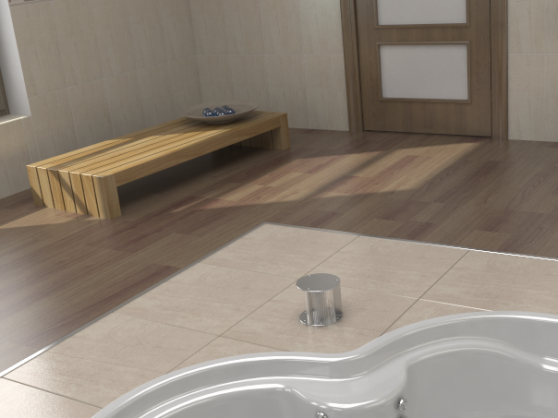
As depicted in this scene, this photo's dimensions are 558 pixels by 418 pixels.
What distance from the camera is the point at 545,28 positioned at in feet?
14.7

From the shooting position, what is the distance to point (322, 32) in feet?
17.3

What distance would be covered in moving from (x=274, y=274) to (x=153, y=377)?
816 mm

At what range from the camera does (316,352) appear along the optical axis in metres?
2.52

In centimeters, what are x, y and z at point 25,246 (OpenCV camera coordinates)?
(-116, 17, 381)

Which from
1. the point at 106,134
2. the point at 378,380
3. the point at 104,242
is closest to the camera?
the point at 378,380

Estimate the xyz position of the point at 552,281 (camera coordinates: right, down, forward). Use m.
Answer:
(0.97, 0.26, 2.88)

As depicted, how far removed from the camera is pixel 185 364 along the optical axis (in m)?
2.57

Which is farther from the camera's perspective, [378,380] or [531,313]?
[531,313]

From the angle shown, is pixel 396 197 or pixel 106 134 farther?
pixel 106 134

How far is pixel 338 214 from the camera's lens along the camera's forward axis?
380 centimetres

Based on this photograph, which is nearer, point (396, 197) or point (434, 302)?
point (434, 302)

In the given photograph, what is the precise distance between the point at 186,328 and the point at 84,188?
5.05ft

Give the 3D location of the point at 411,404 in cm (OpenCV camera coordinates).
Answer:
(42, 63, 259)

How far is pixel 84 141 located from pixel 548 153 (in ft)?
9.02

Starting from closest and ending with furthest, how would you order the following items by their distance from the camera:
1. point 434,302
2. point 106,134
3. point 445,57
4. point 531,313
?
point 531,313, point 434,302, point 445,57, point 106,134

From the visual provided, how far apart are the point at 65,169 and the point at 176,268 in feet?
3.88

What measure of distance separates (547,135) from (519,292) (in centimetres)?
209

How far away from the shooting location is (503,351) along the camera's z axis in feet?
8.58

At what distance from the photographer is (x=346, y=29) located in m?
5.14

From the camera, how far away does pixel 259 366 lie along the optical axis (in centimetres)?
253

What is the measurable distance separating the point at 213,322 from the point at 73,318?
0.54 meters

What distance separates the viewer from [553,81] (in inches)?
179
